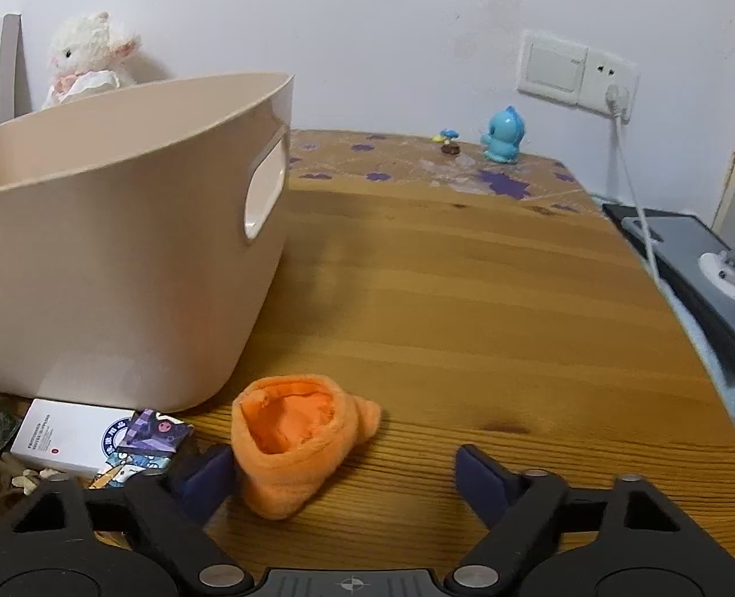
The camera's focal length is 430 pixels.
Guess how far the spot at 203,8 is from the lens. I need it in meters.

Roughly 0.469 meters.

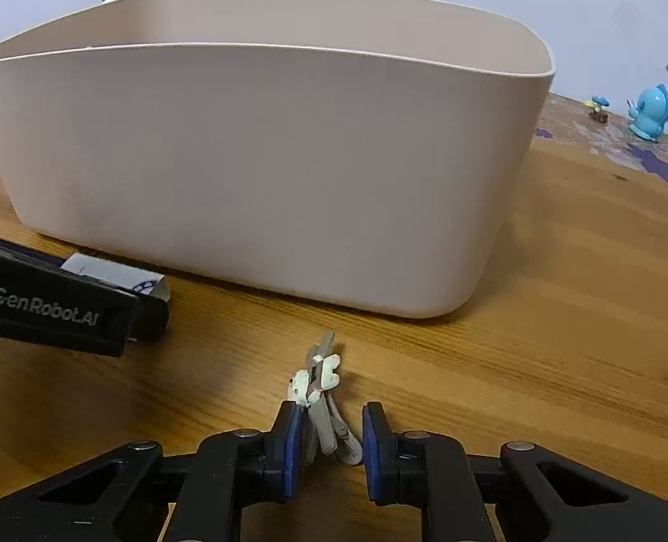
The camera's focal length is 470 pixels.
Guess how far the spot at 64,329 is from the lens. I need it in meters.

Roughly 0.109 meters.

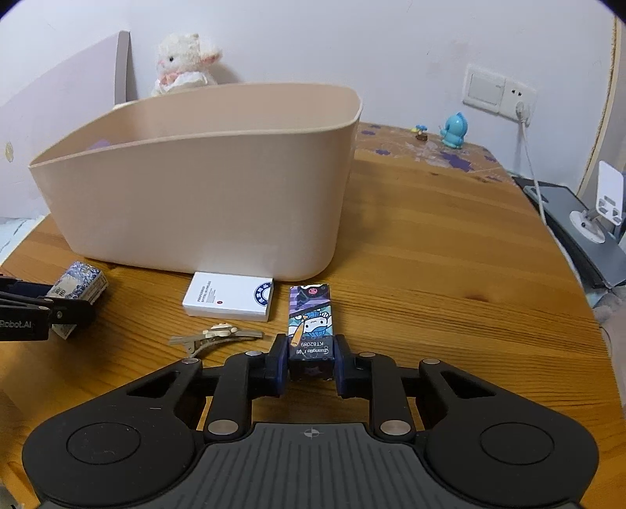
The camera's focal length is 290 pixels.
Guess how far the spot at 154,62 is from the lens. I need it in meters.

Roughly 0.497 meters.

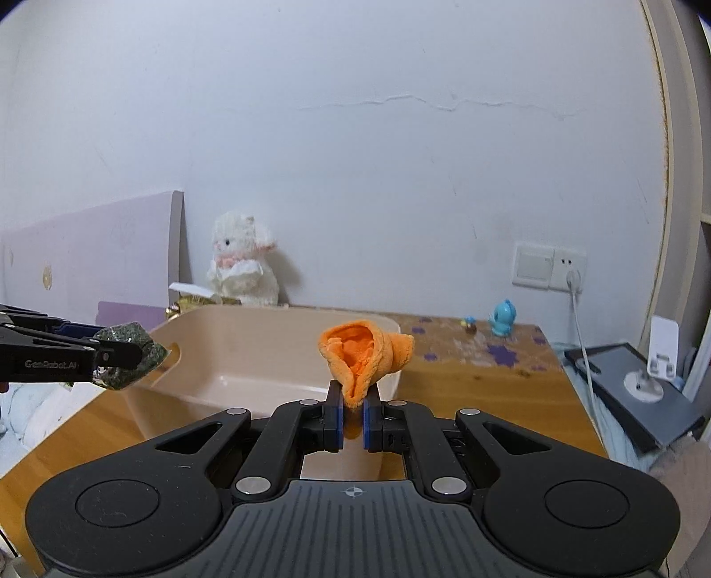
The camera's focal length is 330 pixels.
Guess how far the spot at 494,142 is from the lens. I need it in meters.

Roughly 0.553 meters.

